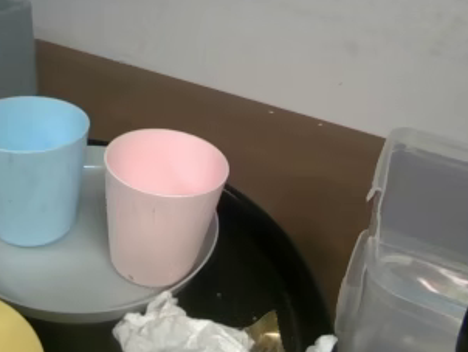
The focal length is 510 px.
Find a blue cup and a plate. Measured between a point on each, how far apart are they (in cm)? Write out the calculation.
Blue cup: pixel (27, 129), depth ≈ 35.3 cm
Plate: pixel (58, 278), depth ≈ 33.0 cm
Difference in the image plane ≈ 10.2 cm
Depth difference = 35.3 − 33.0 = 2.3 cm
Straight-line distance = √(difference in the image plane² + depth difference²) = √(10.2² + 2.3²) = 10.5 cm
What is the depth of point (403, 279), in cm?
37.7
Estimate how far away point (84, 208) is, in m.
0.396
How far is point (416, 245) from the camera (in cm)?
39.9
